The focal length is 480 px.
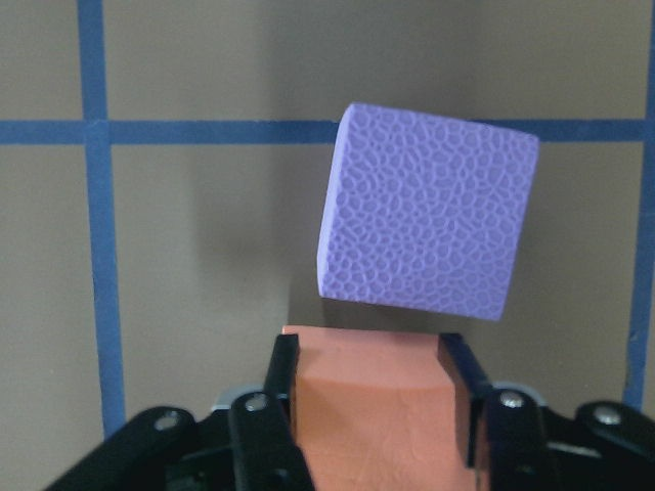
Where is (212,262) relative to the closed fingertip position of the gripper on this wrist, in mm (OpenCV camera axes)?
(-64, -31, 45)

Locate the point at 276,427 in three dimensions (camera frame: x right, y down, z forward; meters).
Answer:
(-0.012, 0.038, 0.100)

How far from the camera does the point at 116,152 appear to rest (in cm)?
19.6

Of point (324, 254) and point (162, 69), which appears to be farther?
point (162, 69)

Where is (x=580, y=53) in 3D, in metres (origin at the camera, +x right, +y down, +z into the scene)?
(0.104, -0.081, 0.203)

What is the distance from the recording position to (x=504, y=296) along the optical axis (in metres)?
0.152

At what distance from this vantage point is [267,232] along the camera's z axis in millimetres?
204

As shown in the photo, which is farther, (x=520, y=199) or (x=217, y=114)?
(x=217, y=114)

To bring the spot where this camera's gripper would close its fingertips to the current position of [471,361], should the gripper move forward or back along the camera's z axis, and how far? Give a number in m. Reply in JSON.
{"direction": "back", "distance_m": 0.027}

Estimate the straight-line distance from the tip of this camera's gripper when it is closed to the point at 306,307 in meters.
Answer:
0.057

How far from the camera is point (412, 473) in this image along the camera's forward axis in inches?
5.99

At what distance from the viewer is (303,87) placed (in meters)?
0.197

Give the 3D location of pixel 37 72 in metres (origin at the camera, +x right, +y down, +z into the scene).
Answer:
(-0.119, -0.068, 0.189)

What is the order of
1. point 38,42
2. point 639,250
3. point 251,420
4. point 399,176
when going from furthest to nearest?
point 639,250 > point 38,42 > point 399,176 > point 251,420

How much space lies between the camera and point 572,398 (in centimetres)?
22.4

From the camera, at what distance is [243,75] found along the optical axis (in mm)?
195

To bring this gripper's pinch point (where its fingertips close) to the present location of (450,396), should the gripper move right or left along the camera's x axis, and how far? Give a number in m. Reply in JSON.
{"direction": "right", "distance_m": 0.022}

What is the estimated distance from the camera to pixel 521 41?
0.660ft

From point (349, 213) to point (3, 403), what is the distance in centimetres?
17.8

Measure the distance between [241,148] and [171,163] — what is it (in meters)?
0.029

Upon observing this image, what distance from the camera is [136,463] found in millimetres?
90

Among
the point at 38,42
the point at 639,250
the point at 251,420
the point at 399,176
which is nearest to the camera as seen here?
the point at 251,420

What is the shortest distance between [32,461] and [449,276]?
19.9 centimetres

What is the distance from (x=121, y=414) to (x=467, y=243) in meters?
0.166

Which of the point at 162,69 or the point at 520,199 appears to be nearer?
the point at 520,199

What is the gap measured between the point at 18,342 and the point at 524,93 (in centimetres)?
24.0

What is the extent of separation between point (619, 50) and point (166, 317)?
226 millimetres
